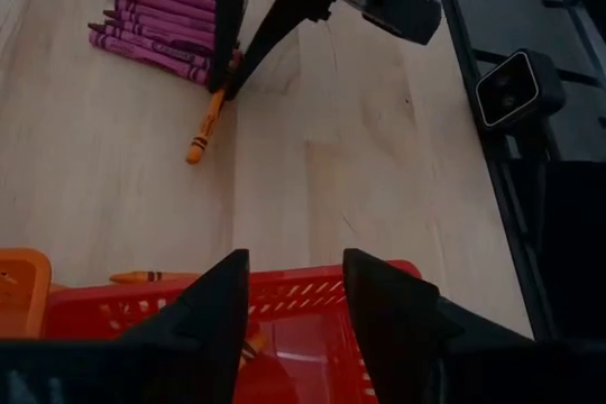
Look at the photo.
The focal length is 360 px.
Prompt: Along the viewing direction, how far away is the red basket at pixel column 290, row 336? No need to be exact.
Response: Approximately 8 in.

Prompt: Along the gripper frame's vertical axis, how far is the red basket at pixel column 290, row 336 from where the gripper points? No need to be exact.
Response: Down 3 in.

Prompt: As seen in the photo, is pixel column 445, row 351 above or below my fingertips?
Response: Below.

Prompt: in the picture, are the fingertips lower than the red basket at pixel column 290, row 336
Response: No.

